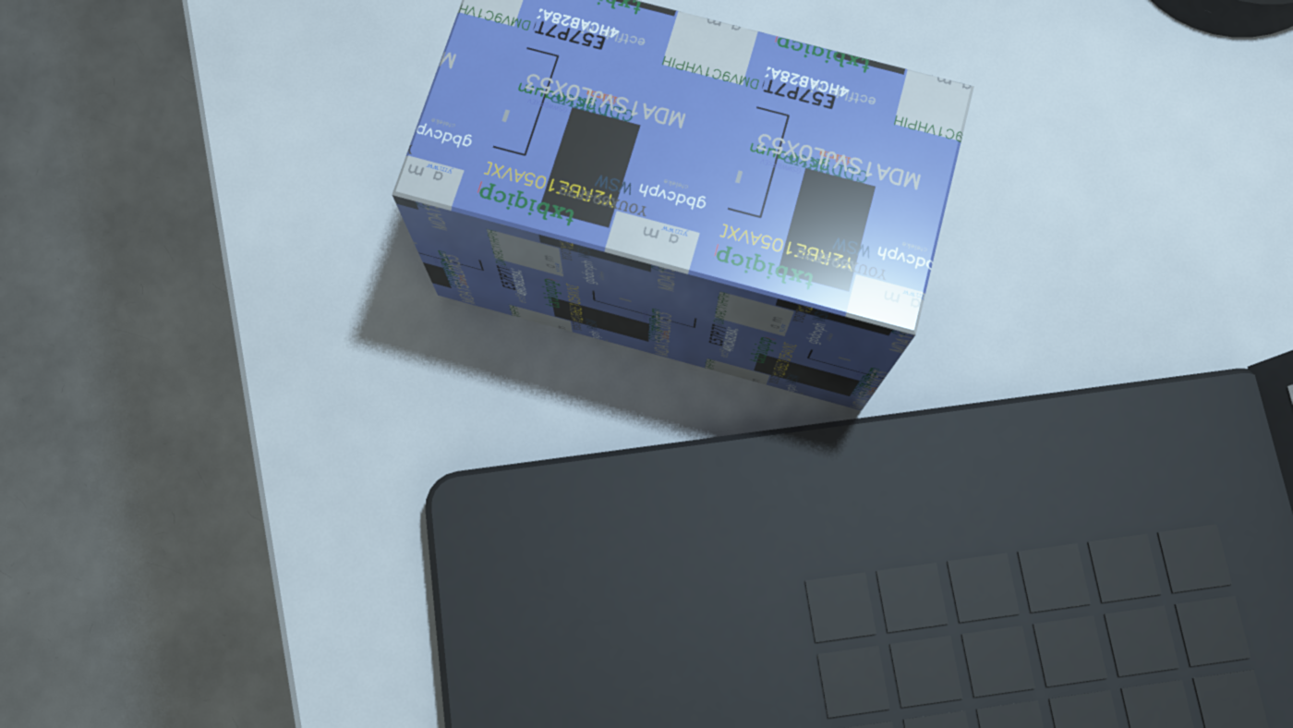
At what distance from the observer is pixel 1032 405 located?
0.355 metres

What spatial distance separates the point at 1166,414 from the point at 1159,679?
0.071 meters

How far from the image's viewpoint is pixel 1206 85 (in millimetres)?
394

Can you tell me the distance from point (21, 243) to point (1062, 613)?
1009 millimetres

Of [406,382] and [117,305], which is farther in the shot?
[117,305]

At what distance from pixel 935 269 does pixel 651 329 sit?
90 mm

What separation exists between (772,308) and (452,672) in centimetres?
12.6

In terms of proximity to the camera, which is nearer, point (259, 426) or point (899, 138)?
point (899, 138)

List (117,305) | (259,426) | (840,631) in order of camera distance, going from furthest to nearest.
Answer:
1. (117,305)
2. (259,426)
3. (840,631)

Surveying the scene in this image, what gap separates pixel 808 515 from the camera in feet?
1.135

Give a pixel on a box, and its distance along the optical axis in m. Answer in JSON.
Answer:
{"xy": [684, 188], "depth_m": 0.303}

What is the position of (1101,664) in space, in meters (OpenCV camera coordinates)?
(0.117, 0.078, 0.335)

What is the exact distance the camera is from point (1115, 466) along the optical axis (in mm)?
350

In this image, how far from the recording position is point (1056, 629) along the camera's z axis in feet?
1.107

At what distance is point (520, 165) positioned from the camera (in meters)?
0.304

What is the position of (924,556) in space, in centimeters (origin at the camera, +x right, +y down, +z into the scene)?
(7.3, 5.1, 34.3)

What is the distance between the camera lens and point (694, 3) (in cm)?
40.1

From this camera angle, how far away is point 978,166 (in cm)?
38.7
